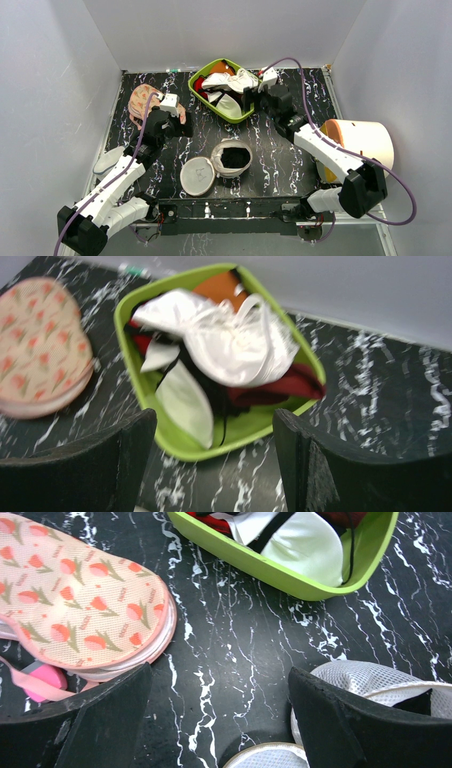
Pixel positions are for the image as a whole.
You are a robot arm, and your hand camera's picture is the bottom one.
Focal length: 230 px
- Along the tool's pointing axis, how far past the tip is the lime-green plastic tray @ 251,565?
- 9.0 inches.
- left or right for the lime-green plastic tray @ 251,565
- Right.
